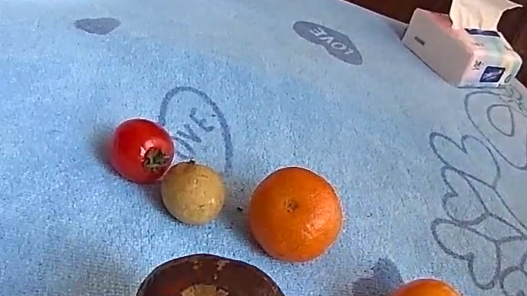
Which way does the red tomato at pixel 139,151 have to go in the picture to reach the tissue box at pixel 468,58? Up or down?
Up.
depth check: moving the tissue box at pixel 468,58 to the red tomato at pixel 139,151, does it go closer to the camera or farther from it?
Closer.
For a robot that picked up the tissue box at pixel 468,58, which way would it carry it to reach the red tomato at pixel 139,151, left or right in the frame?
Left.
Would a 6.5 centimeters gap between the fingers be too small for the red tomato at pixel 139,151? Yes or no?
No.
